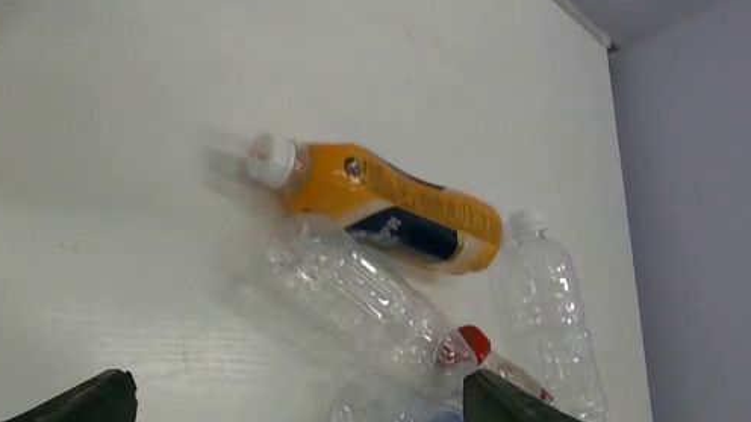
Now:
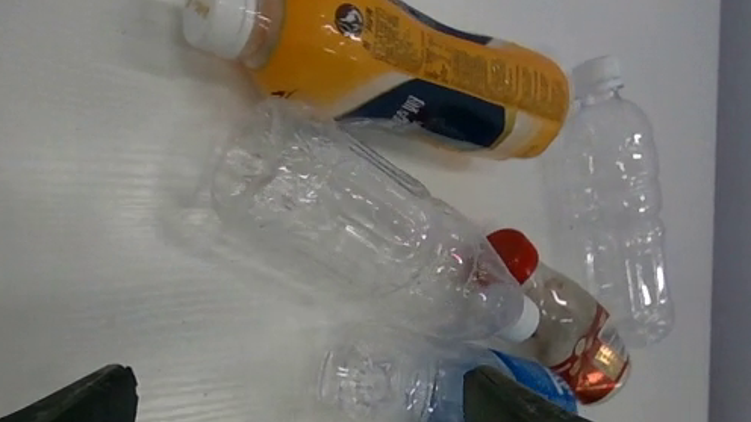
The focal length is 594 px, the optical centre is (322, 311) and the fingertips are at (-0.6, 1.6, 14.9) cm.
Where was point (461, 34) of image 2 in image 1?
[425, 183]
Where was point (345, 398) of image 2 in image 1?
out of view
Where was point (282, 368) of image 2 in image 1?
[300, 409]
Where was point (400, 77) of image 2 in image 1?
[385, 204]
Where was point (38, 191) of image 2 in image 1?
[145, 263]
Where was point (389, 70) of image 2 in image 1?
[378, 198]
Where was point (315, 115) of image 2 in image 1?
[330, 223]
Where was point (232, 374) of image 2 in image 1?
[262, 410]
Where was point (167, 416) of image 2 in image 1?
out of view
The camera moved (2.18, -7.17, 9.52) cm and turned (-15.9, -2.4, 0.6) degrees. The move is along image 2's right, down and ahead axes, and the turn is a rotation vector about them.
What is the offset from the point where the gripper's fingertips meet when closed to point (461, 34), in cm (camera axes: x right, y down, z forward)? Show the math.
Match in image 1: (425, 183)
Lens distortion: too large to triangulate
Depth ≈ 28.4 cm
Right of the camera ≈ 6.7 cm
Down from the camera ≈ -13.4 cm
From the fingertips = (right, down, depth) − fingertips = (6.7, -13.4, 28.4) − (-0.6, 1.6, 14.9) = (7.3, -15.0, 13.5) cm
Between the fingers? no
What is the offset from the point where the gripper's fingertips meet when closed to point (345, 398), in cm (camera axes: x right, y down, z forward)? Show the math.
Match in image 1: out of view, so can't triangulate
Depth ≈ 32.1 cm
Right of the camera = (x − centre x) × depth / focal length = (345 − 322) × 32.1 / 594 = 1.2 cm
Down from the camera = (y − centre y) × depth / focal length = (398 − 311) × 32.1 / 594 = 4.7 cm
From the fingertips = (right, down, depth) − fingertips = (1.2, 4.7, 32.1) − (-0.6, 1.6, 14.9) = (1.8, 3.1, 17.2) cm
Between the fingers? no
